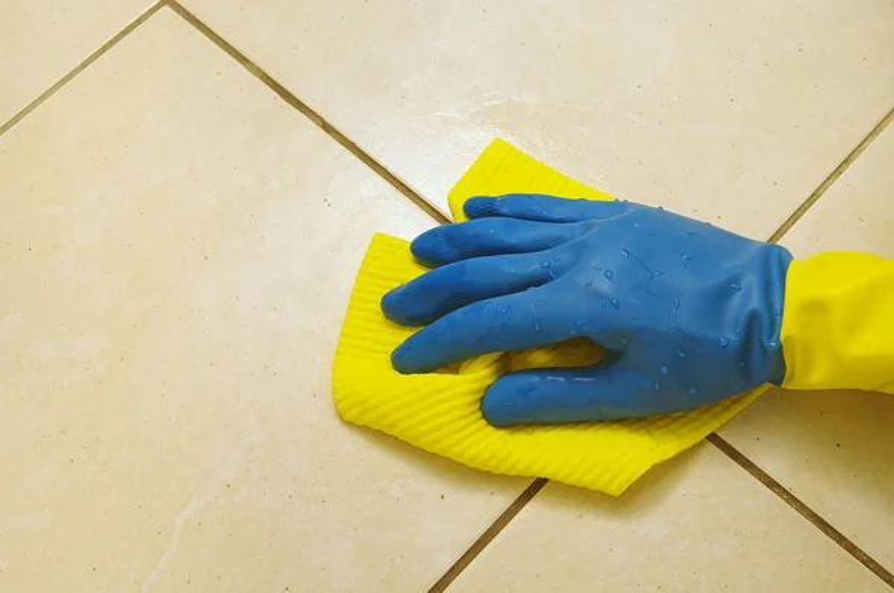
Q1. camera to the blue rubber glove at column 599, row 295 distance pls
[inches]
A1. 23.4 inches or so.

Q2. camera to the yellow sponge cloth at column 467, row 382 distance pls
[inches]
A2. 24.4 inches or so.

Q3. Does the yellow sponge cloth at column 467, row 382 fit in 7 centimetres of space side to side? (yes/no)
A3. No.

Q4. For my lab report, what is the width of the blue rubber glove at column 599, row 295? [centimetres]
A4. It's about 10.0 centimetres across.

